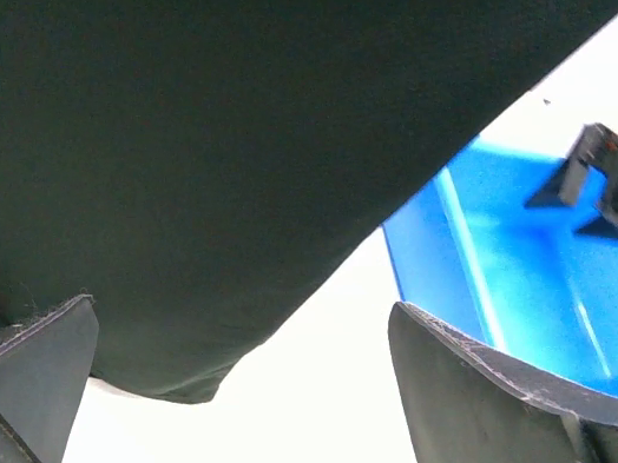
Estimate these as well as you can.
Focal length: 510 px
<question>From this vantage point, how far off is the spot at (290, 290)? Report lengths in cm.</question>
<answer>Around 22.6cm.</answer>
<question>Would you say the black shorts at (162, 141) lies more than 40cm from where the camera is? (yes/no)</question>
<answer>No.</answer>
<question>Please report the distance between the lens and the spot at (74, 171). Report lengths in cm.</question>
<answer>Around 22.1cm.</answer>
<question>Which is farther away in this picture, the spot at (148, 207) or the spot at (320, 139)?</question>
<answer>The spot at (148, 207).</answer>
<question>What's the depth of the spot at (102, 172) in this frame? Report lengths in cm.</question>
<answer>Around 21.7cm.</answer>
<question>What's the range from the camera to the spot at (160, 381)? Report lengths in cm.</question>
<answer>Around 33.2cm.</answer>
<question>What's the camera's distance to the spot at (162, 397)? Report lengths in cm.</question>
<answer>Around 37.6cm.</answer>
